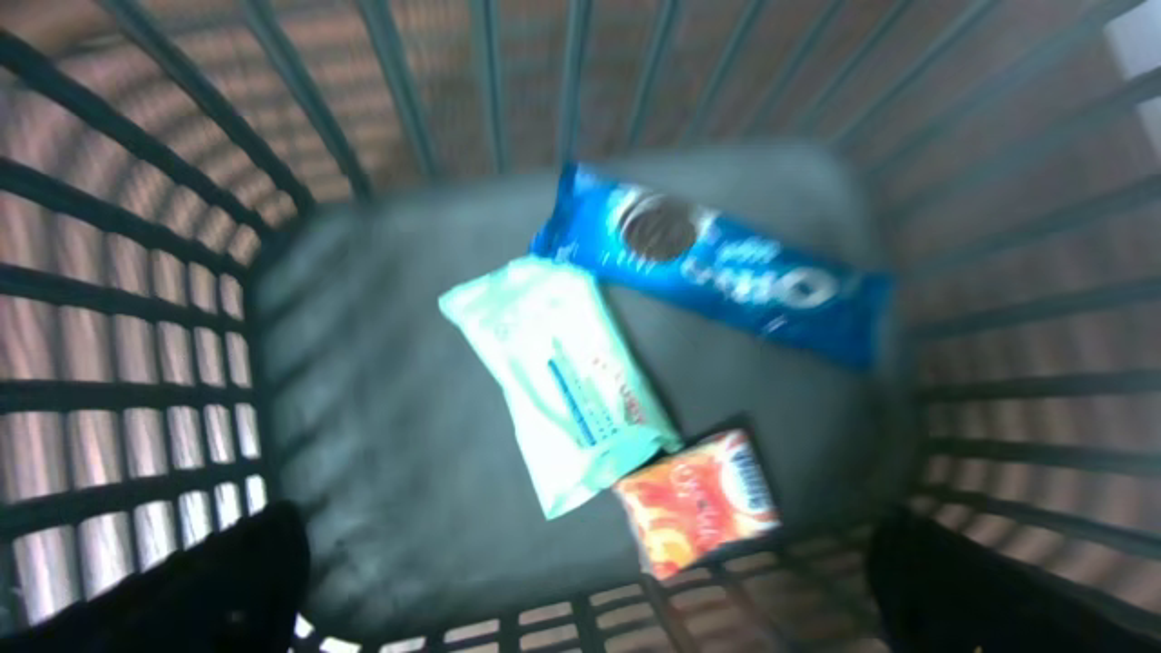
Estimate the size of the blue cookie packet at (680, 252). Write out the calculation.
Physical span ≈ 19.5 cm
Edges: (556, 208), (878, 324)
Span in the image = sqrt((878 - 556)^2 + (324 - 208)^2) = 342 px
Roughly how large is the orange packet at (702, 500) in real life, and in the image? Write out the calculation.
Physical span ≈ 7.2 cm
Edges: (635, 531), (761, 474)
Span in the image = sqrt((761 - 635)^2 + (531 - 474)^2) = 138 px
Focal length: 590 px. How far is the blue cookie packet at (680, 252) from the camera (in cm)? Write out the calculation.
Distance from the camera = focal length * physical span / span in the image = 590 * 19.5 / 342 = 33.6 cm
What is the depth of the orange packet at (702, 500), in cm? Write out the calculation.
Distance from the camera = focal length * physical span / span in the image = 590 * 7.2 / 138 = 30.8 cm
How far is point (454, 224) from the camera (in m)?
0.333
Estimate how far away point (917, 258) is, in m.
0.327
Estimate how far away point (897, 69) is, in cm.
29.2
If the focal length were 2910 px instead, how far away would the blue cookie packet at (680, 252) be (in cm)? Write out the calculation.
Distance from the camera = focal length * physical span / span in the image = 2910 * 19.5 / 342 = 165.9 cm
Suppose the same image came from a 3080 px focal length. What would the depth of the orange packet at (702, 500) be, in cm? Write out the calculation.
Distance from the camera = focal length * physical span / span in the image = 3080 * 7.2 / 138 = 160.7 cm
